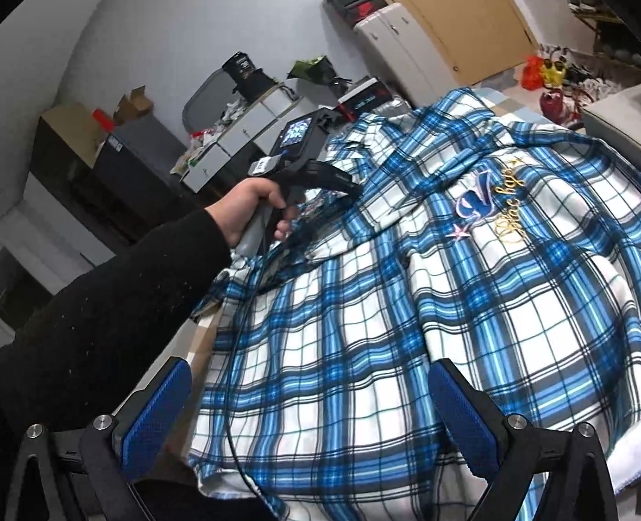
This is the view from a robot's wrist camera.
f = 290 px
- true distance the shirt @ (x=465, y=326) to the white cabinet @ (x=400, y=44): 56.4 in
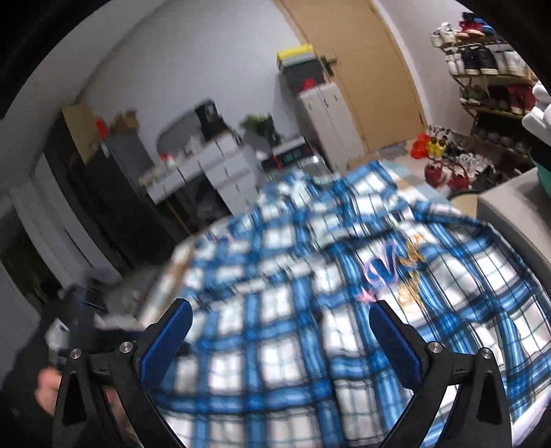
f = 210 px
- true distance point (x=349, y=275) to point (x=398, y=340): 7.9 in
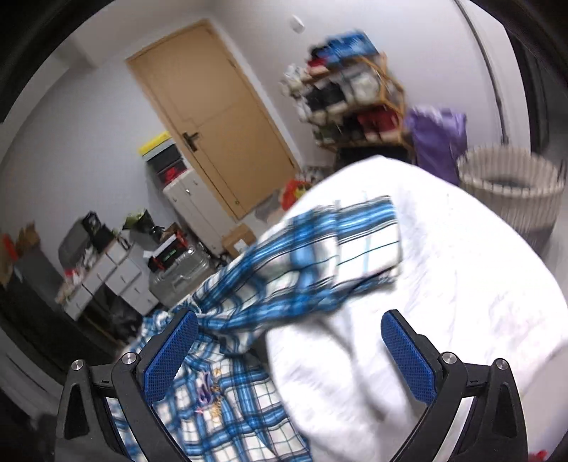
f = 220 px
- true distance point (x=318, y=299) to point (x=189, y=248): 53.5 in
